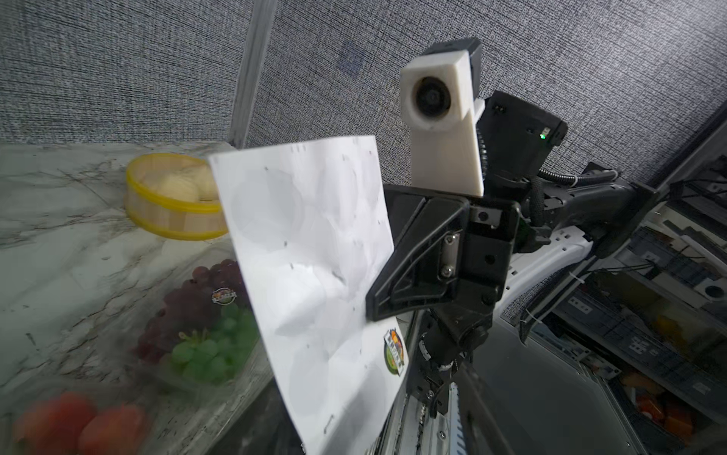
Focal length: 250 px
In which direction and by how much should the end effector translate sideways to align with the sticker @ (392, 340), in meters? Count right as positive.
+0.011
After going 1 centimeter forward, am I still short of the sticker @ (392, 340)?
yep
